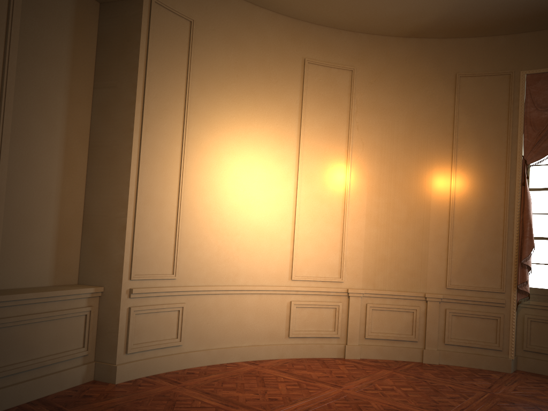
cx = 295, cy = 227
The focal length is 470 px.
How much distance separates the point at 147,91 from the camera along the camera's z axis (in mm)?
4682

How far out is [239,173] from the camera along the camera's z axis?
559cm

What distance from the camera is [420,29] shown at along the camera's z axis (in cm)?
610

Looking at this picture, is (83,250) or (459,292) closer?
(83,250)

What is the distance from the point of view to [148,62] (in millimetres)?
4673

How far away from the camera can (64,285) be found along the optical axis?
451 centimetres

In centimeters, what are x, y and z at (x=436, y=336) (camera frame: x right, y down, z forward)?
(180, 139, 607)

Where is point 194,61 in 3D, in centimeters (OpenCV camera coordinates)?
(-110, -181, 517)

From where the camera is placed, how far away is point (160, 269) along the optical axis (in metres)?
4.90

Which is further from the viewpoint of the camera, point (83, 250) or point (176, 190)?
point (176, 190)

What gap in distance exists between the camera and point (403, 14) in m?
5.74

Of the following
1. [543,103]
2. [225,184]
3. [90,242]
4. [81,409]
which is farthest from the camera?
[543,103]

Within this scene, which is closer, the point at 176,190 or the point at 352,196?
the point at 176,190

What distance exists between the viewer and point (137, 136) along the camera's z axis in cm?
462

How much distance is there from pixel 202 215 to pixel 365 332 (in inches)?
102

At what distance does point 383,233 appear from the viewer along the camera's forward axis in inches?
245

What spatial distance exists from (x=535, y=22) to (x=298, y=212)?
12.0ft

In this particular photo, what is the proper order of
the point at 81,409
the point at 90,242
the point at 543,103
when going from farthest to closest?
the point at 543,103 > the point at 90,242 > the point at 81,409

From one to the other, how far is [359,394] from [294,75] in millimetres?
3855

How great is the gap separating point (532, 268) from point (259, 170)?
12.0 feet

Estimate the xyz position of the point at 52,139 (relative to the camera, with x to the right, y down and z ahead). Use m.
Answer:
(-2.22, -0.80, 4.33)

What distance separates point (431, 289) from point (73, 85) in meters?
4.73

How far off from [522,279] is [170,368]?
13.9 ft
